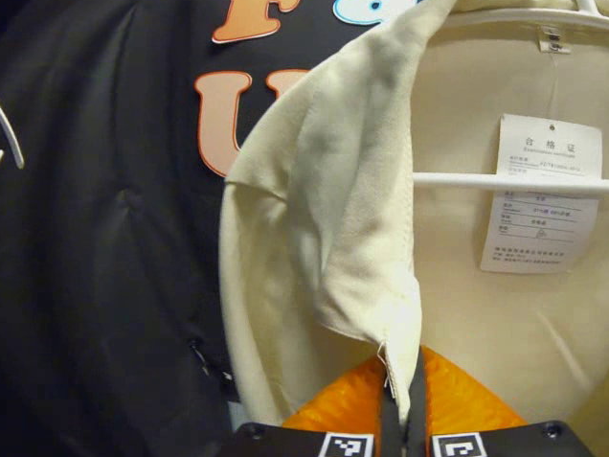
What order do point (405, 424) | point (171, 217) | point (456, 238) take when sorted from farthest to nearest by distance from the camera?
point (171, 217)
point (456, 238)
point (405, 424)

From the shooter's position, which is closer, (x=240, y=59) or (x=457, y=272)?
(x=457, y=272)

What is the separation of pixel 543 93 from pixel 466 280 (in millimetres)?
116

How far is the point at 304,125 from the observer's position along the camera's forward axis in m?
0.134

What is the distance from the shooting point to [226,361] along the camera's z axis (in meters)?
1.018

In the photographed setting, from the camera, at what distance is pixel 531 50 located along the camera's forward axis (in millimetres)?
91

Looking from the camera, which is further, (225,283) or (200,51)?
(200,51)

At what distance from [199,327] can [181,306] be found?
0.379ft

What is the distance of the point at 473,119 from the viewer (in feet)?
0.381

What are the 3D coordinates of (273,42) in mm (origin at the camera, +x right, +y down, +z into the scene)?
(-120, -510, 637)

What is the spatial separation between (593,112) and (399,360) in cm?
15.4

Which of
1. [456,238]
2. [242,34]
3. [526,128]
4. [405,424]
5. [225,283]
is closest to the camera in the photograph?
[405,424]

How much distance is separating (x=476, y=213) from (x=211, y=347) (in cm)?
108.7

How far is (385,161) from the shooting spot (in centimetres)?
9.9

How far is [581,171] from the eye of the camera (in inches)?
3.69

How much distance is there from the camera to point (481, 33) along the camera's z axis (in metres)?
0.101

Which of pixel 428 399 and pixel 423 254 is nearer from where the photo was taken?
pixel 428 399

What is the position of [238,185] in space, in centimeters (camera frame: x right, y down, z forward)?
(-3.9, -2.7, 17.5)

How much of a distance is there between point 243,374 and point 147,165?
0.768 meters

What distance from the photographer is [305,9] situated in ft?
1.982

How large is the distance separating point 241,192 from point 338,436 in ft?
0.480

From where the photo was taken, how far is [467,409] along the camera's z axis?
0.250 feet

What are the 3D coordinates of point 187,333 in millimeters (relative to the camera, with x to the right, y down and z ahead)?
(-429, 397, 947)
